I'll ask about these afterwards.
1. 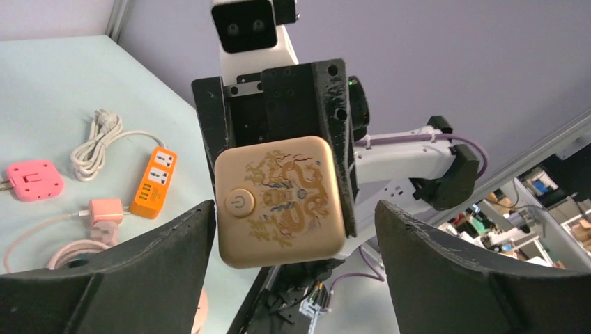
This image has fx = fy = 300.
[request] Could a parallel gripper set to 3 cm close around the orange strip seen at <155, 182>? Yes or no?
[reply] no
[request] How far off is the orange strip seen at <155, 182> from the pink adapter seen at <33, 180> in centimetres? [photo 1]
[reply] I get 17.4 cm.
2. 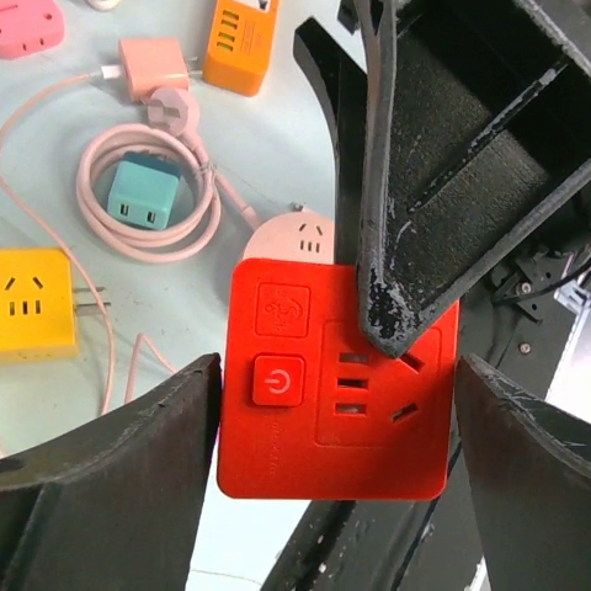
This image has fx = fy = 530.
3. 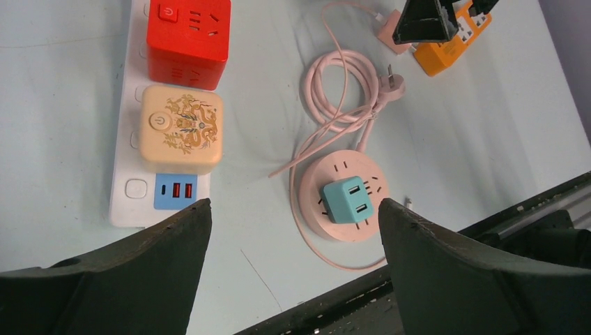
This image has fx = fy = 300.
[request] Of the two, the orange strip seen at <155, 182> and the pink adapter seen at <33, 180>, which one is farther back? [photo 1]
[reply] The orange strip sits farther back.
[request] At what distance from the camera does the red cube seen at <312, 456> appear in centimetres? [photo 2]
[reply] I'd say 13.0 cm.
